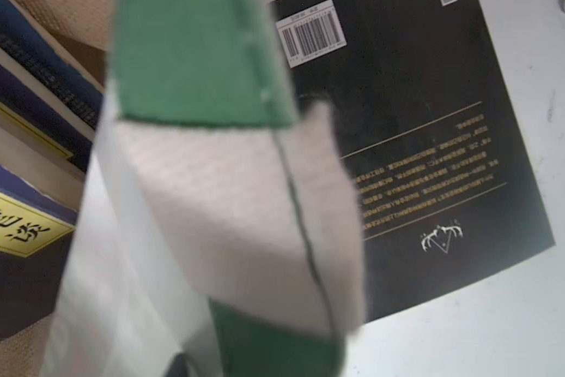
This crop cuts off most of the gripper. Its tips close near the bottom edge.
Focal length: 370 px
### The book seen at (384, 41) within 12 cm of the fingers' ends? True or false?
False

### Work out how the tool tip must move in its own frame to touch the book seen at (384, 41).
Right: 9.7 cm; up: 4.8 cm; forward: 18.3 cm

